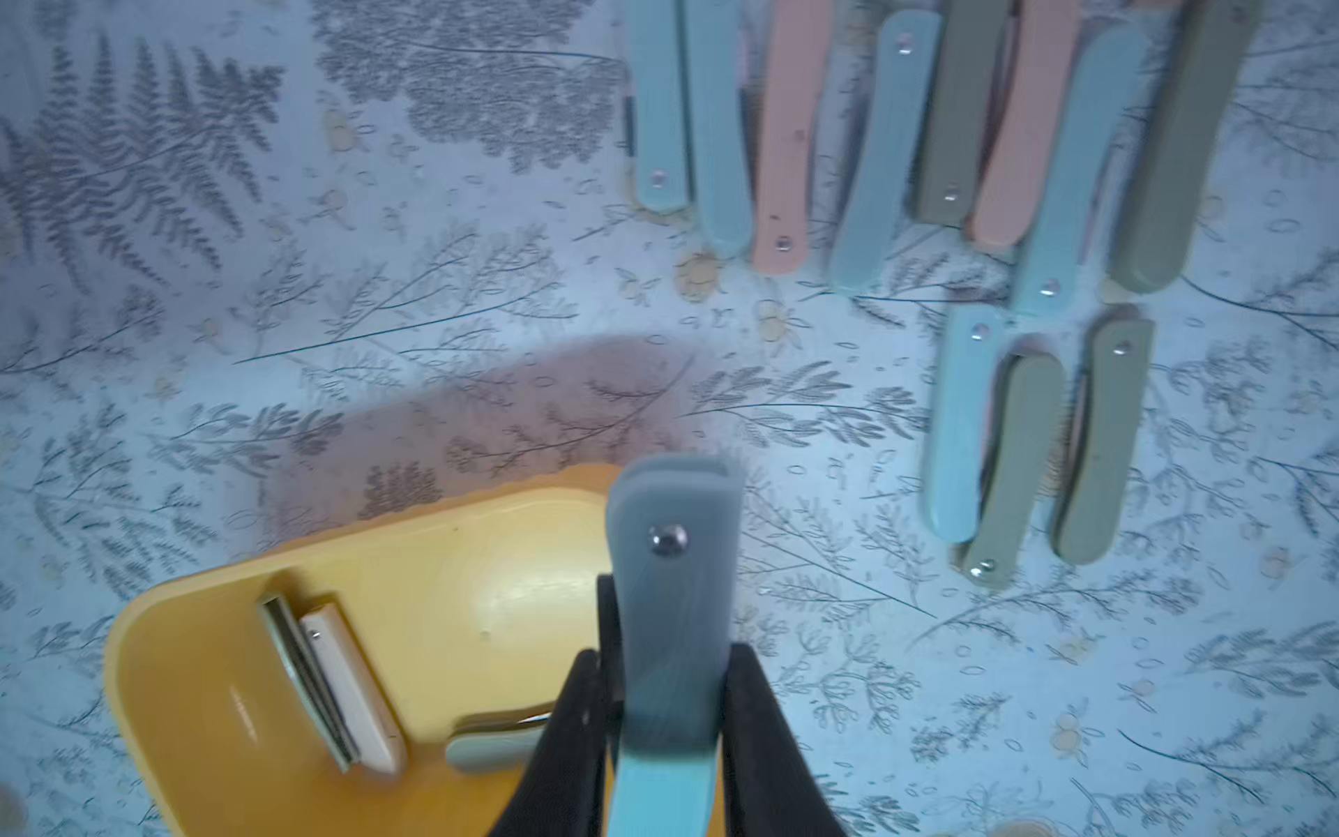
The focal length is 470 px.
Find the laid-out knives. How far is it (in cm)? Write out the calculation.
Location: (1029, 450)
Edge pixels: (982, 585), (1043, 355)
Size in pixels = sqrt((1043 - 982)^2 + (585 - 355)^2) = 238 px
Real size: about 9.6 cm
Distance = focal length * real size / size in pixels = 470 * 9.6 / 238 = 19.0 cm
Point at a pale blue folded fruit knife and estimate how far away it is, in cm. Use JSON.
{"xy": [674, 522], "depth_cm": 7.3}
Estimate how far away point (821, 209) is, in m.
0.194
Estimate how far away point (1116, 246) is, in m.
0.184
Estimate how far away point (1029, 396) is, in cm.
19.3
